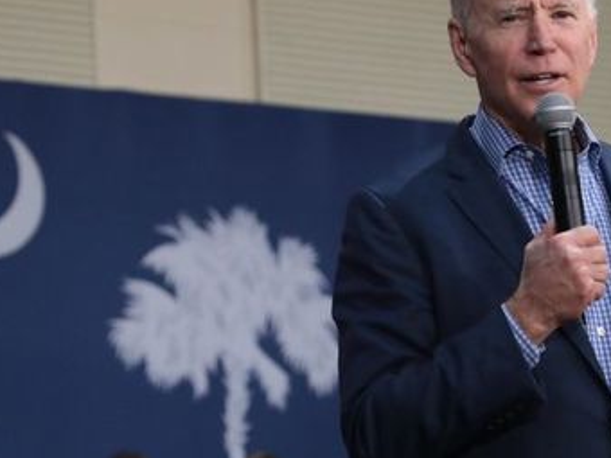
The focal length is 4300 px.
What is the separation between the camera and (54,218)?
16700mm

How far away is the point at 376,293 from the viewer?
5128mm

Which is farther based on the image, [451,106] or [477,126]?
[451,106]

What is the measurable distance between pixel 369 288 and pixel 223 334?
12.2m

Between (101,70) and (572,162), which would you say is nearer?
(572,162)

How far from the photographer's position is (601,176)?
5.41 m

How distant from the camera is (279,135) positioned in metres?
18.0

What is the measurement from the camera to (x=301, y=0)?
1995 centimetres

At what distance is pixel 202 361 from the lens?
1721 cm

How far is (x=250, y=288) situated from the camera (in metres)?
17.6

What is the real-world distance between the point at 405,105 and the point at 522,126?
15062mm

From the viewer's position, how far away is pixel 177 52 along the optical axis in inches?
760

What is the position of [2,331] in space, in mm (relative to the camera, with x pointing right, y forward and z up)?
(-1140, 16201, -386)

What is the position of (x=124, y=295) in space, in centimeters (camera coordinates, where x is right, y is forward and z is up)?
(-71, 1688, -26)

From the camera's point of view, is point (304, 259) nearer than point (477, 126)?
No

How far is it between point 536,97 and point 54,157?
11.7 metres

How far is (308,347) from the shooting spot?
1761 centimetres

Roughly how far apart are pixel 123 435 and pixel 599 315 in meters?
11.6

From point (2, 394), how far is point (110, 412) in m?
0.66

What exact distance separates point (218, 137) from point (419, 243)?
41.1 ft

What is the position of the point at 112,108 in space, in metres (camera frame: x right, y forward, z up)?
(-0.77, 17.17, 0.48)
